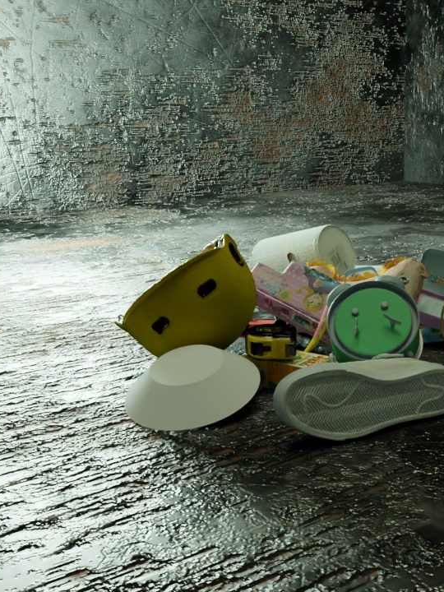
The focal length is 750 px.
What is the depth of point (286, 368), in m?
1.010
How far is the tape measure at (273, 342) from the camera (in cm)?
102.2
